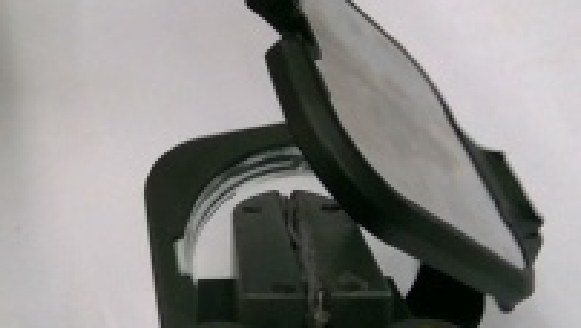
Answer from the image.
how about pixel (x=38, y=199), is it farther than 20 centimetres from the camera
yep

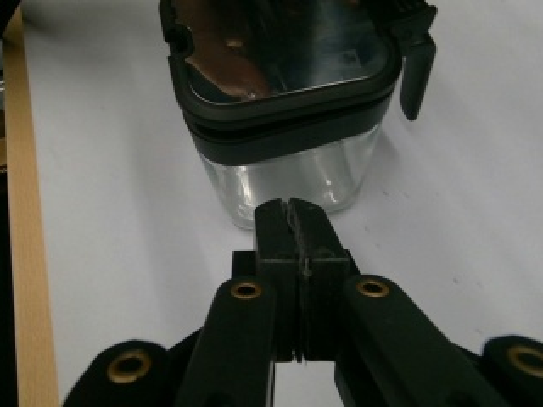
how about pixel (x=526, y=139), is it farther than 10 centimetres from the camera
yep

